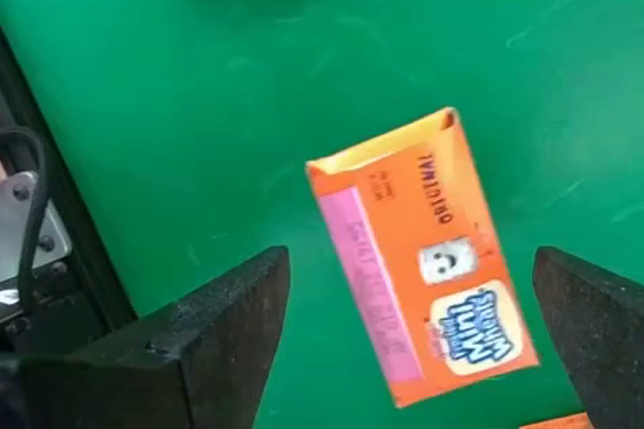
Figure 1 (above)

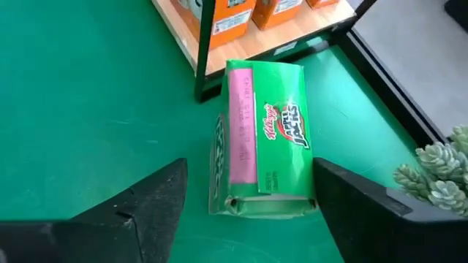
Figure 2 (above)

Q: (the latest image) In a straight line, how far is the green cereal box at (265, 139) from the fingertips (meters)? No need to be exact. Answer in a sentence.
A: The green cereal box at (265, 139) is 0.02 m away.
